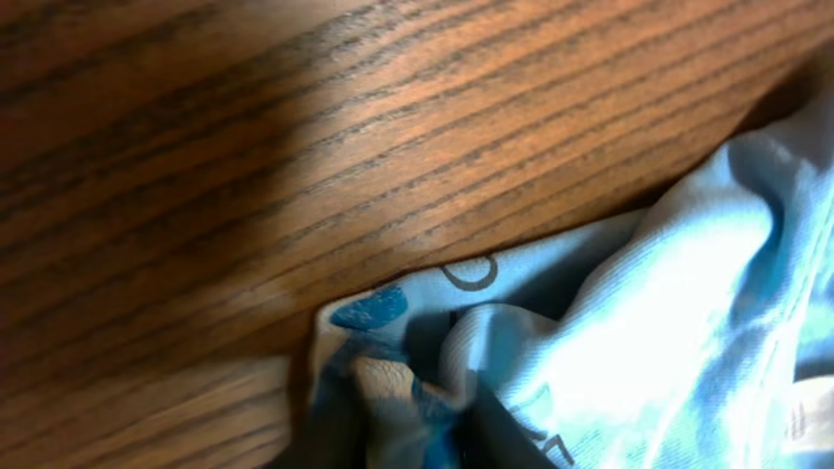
### The small tag located at (x=809, y=431) is the target. How far do I shift sideways and vertically to align?
125 millimetres right; 43 millimetres down

### How far in the gripper's pointing direction does the small tag located at (x=809, y=431) lie beyond the fingertips?
22 millimetres

### Report fingertip-to-blue cloth located at (x=639, y=327) range.
57 millimetres

